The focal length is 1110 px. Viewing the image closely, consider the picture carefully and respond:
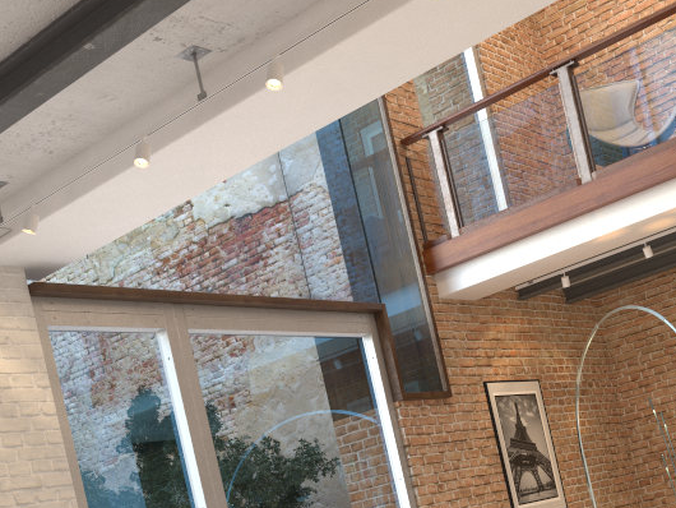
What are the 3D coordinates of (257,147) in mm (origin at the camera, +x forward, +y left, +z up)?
(5168, 350, 444)

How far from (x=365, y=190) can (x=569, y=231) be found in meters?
1.54

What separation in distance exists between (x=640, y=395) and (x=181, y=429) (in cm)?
584

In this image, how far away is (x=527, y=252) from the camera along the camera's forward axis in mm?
8578

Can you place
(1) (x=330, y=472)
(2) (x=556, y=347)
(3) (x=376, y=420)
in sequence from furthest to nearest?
(2) (x=556, y=347) → (3) (x=376, y=420) → (1) (x=330, y=472)

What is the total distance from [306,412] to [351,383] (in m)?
0.58

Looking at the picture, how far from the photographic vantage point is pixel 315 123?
505 centimetres

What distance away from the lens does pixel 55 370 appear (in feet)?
19.6

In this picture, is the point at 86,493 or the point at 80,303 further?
the point at 80,303

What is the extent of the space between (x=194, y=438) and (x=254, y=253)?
2.18 meters

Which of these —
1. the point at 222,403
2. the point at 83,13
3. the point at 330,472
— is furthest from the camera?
the point at 330,472

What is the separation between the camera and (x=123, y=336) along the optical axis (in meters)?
6.51

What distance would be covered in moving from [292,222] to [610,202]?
7.88 ft

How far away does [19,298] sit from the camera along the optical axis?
5.94 meters

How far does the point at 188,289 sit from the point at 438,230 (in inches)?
88.8

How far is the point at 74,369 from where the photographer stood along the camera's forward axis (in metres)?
6.15

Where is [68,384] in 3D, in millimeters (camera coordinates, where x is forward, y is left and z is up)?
(6084, 1452, -694)

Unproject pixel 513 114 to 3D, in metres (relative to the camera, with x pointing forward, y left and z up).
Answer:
(8.72, -1.31, 1.00)

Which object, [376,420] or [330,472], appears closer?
[330,472]

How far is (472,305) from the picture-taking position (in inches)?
370

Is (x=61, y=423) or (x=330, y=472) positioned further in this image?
(x=330, y=472)

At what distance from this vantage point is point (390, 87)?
4861 millimetres

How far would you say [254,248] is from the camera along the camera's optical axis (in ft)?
27.7
